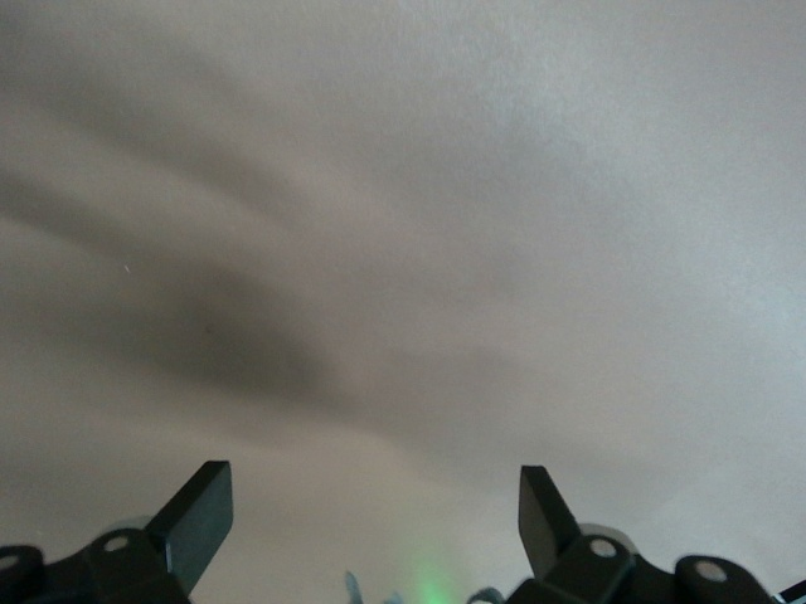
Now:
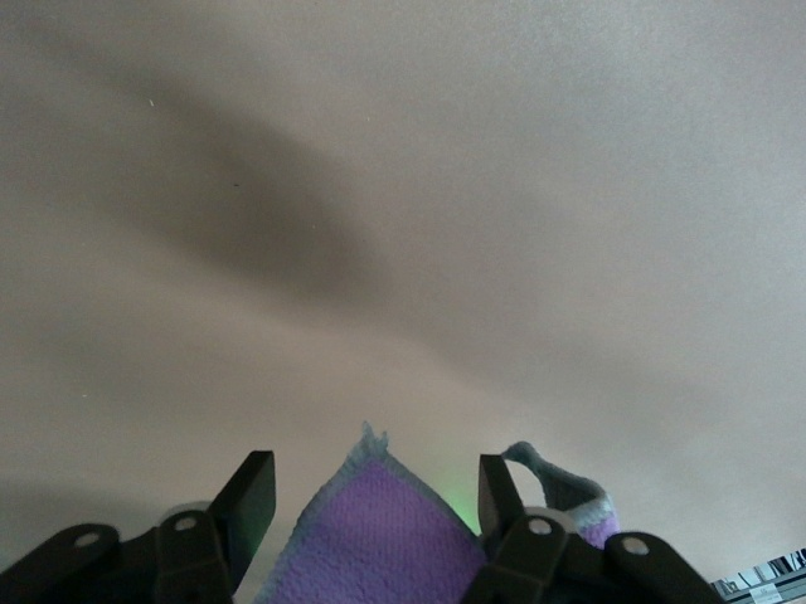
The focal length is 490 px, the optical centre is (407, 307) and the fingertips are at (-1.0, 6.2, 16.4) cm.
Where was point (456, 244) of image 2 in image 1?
[421, 367]
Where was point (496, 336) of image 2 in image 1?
[463, 440]
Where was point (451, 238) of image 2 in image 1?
[416, 362]
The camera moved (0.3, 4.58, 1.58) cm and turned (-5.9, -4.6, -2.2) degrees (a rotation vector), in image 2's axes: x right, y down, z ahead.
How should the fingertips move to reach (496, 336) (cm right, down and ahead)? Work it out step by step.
Match in image 1: (463, 440)
Lens distortion: small
Without the rotation = (463, 440) rotated by (5.9, 4.6, 2.2) degrees = (497, 391)
Shift in y = 391 - 336 = 55 px
Pixels from centre = 391 - 307 = 84 px
Depth = (focal length * move down - pixels from centre * move ahead) / shift = (490 * 4.58 - 84 * 1.58) / 55 = (2244.2 - 132.72) / 55 = 2111.48 / 55 = 38.4 cm
Right of the camera = (x - centre x) * depth / focal length = (496 - 407) * 38.4 / 490 = 7.0 cm
Down from the camera = (y - centre y) * depth / focal length = (336 - 307) * 38.4 / 490 = 2.3 cm
Offset = (right, down, depth) - fingertips = (7.0, 2.3, 38.4) - (-1.0, 6.2, 16.4) = (8.0, -3.9, 22.0) cm
Would the fingertips close on that exact spot? no
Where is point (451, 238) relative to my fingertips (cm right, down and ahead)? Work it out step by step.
Match in image 1: (416, 362)
Lens distortion: small
Without the rotation = (416, 362) rotated by (5.9, 4.6, 2.2) degrees = (454, 312)
Shift in y = 312 - 238 = 74 px
Pixels from centre = 312 - 307 = 5 px
Depth = (focal length * move down - pixels from centre * move ahead) / shift = (490 * 4.58 - 5 * 1.58) / 74 = (2244.2 - 7.9) / 74 = 2236.3 / 74 = 30.2 cm
Right of the camera = (x - centre x) * depth / focal length = (451 - 407) * 30.2 / 490 = 2.7 cm
Down from the camera = (y - centre y) * depth / focal length = (238 - 307) * 30.2 / 490 = -4.3 cm
Offset = (right, down, depth) - fingertips = (2.7, -4.3, 30.2) - (-1.0, 6.2, 16.4) = (3.7, -10.5, 13.8) cm
Would the fingertips close on that exact spot? no
